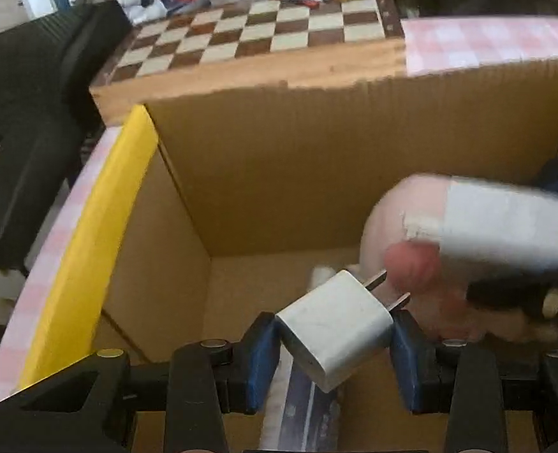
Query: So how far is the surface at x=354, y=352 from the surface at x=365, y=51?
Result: Around 29.1 centimeters.
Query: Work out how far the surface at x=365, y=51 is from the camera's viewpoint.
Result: Around 35.7 centimeters.
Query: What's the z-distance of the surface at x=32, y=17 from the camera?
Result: Around 57.3 centimeters.
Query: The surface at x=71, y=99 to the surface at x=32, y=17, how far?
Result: Around 25.9 centimeters.
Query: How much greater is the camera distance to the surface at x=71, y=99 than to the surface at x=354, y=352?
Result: Around 31.3 centimeters.
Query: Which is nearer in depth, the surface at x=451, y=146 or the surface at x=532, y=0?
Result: The surface at x=451, y=146.
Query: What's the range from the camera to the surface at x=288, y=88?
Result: Around 20.1 centimeters.
